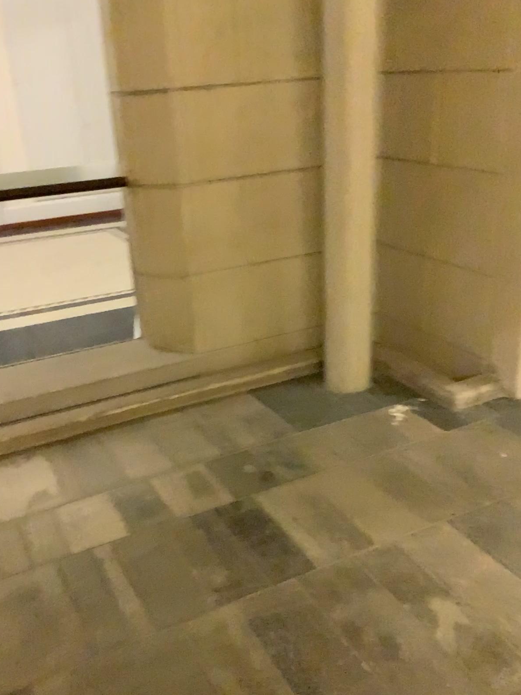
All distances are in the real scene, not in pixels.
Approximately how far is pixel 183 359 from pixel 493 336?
143cm

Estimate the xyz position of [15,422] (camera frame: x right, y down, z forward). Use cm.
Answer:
(-103, 31, 292)

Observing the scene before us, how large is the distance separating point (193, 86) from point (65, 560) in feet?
6.52

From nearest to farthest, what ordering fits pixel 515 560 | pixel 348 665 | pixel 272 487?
pixel 348 665 → pixel 515 560 → pixel 272 487

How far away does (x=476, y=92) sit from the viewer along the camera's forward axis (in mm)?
2929

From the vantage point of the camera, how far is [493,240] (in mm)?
2997

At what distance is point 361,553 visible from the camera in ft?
6.95

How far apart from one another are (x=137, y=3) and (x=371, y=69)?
3.25 feet

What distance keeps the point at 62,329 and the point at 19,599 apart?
2426 millimetres

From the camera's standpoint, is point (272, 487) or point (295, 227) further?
point (295, 227)

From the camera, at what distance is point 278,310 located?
3.54m

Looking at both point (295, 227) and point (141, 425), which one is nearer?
point (141, 425)

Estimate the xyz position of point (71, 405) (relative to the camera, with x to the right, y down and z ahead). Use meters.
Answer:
(-0.82, 0.25, 3.03)

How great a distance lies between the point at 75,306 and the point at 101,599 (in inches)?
113

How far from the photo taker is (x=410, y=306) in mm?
3616

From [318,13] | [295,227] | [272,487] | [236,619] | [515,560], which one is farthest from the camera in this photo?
[295,227]

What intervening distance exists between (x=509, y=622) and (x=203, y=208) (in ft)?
6.99

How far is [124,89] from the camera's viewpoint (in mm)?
3025

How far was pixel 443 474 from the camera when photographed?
2.51 m

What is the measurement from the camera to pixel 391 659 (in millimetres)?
1732

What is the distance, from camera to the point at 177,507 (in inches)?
94.9

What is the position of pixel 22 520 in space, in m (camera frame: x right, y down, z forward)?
(-0.81, 0.59, 2.37)

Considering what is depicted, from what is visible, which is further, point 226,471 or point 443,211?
point 443,211
